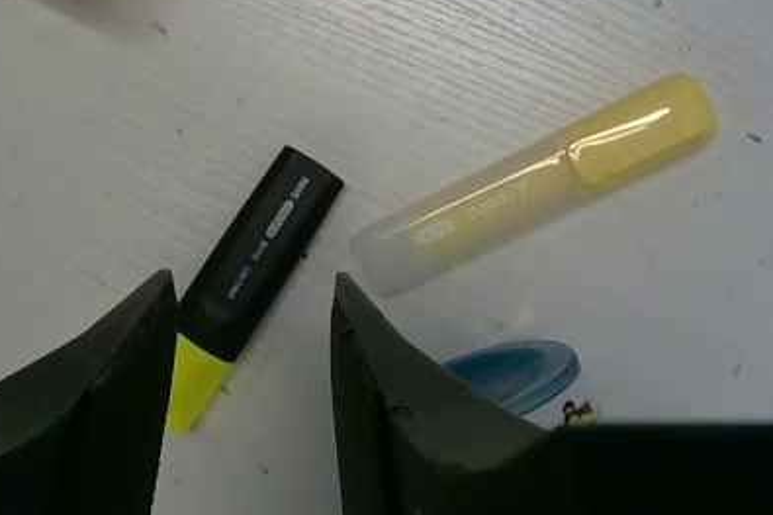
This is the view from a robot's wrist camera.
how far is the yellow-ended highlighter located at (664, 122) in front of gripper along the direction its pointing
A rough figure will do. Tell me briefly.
Estimated 9 cm.
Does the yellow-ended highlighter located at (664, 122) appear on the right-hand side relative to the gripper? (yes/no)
yes
